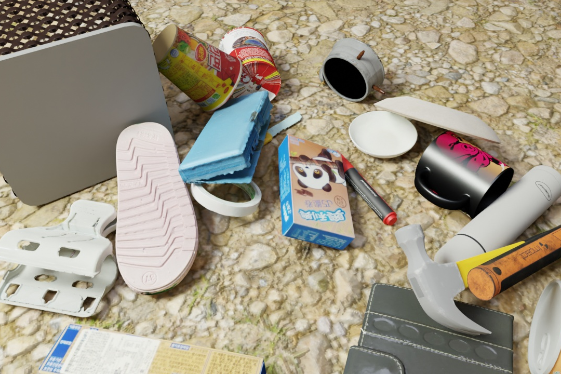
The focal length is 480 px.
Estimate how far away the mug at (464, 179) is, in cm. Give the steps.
Opposite edges: (423, 152), (498, 197)
Real span ~ 11.6 cm
Apparent span = sqrt((498 - 423)**2 + (197 - 152)**2) = 87 px
Distance = focal length * real span / apparent span = 480 * 11.6 / 87 = 64.0 cm
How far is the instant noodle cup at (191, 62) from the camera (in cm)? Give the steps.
Opposite edges: (152, 44), (236, 88)
Real span ~ 14.3 cm
Apparent span = sqrt((236 - 152)**2 + (88 - 44)**2) = 95 px
Distance = focal length * real span / apparent span = 480 * 14.3 / 95 = 72.3 cm
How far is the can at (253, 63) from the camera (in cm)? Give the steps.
Opposite edges: (252, 28), (271, 100)
Real span ~ 12.8 cm
Apparent span = sqrt((271 - 252)**2 + (100 - 28)**2) = 74 px
Distance = focal length * real span / apparent span = 480 * 12.8 / 74 = 83.0 cm
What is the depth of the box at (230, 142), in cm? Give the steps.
Opposite edges: (266, 91), (184, 181)
Real span ~ 17.5 cm
Apparent span = sqrt((266 - 184)**2 + (181 - 91)**2) = 122 px
Distance = focal length * real span / apparent span = 480 * 17.5 / 122 = 68.9 cm
